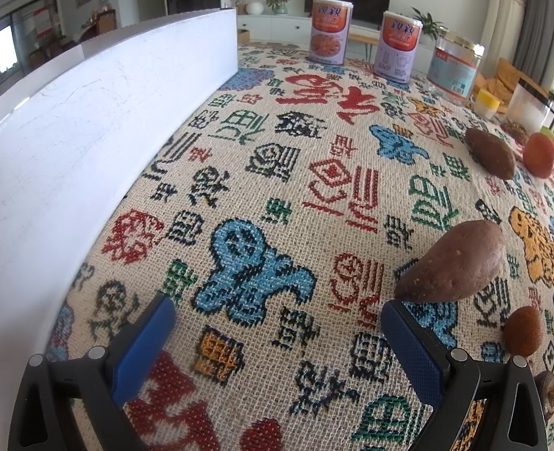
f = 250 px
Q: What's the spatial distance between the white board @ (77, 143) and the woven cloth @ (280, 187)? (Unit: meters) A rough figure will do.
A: approximately 0.13 meters
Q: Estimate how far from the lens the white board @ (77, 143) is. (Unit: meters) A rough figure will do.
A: approximately 0.10 meters
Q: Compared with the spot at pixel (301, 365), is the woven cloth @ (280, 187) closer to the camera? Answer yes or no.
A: no
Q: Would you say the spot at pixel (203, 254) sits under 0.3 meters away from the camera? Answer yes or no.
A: yes
